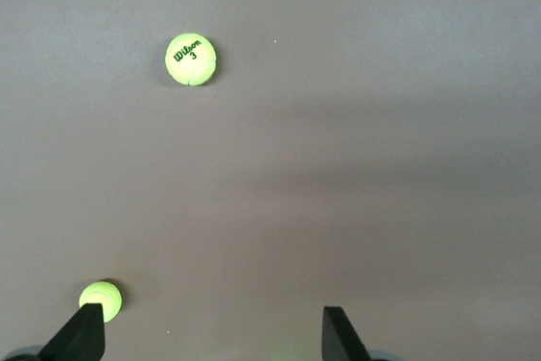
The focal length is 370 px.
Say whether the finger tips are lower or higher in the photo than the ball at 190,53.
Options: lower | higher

lower

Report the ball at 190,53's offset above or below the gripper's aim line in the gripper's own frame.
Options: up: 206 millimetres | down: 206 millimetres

up: 206 millimetres

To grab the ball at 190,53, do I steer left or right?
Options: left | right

left

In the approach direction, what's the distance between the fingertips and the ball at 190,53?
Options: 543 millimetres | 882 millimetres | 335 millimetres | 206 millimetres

335 millimetres

